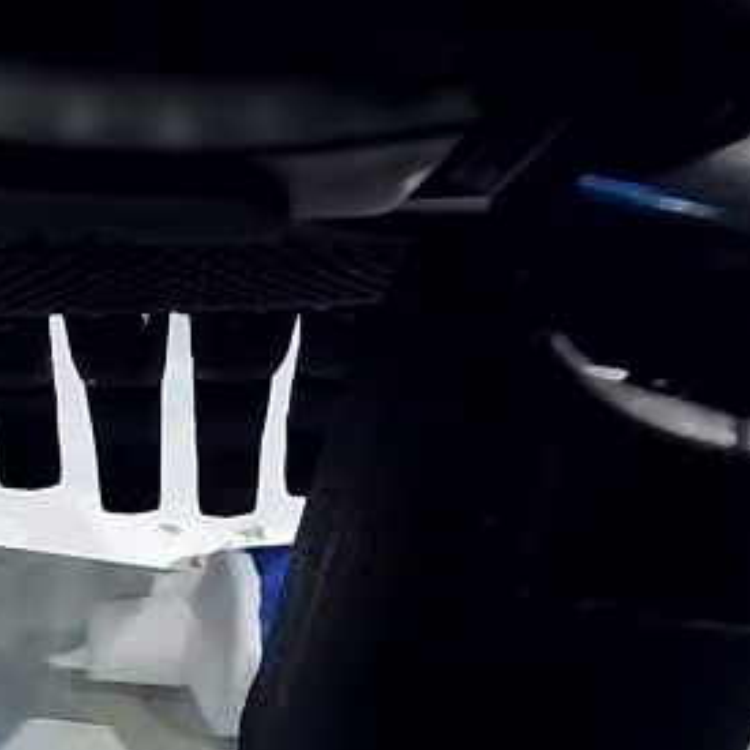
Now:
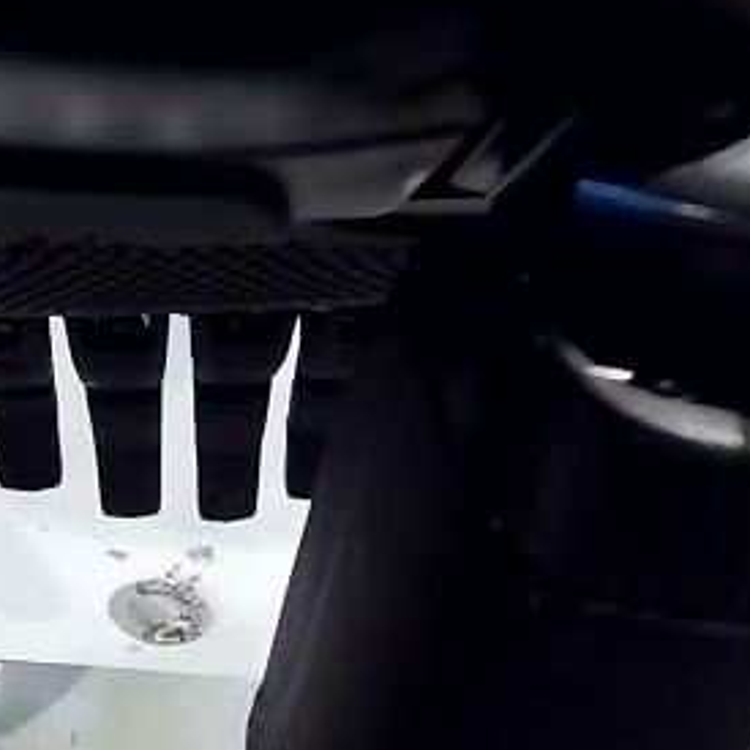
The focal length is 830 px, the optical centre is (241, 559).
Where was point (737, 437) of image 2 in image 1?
on the gripper
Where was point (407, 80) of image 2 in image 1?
on the gripper
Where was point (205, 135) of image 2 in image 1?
on the gripper
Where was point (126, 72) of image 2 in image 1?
on the gripper
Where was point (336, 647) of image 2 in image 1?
on the gripper
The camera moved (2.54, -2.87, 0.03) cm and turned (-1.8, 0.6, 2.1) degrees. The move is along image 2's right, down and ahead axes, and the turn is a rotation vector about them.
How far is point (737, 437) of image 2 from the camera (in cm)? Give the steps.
Match in image 1: it moves with the camera, so can't triangulate
Depth: about 4.0 cm
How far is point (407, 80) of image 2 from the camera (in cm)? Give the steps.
Match in image 1: it moves with the camera, so can't triangulate
Depth: about 4.9 cm
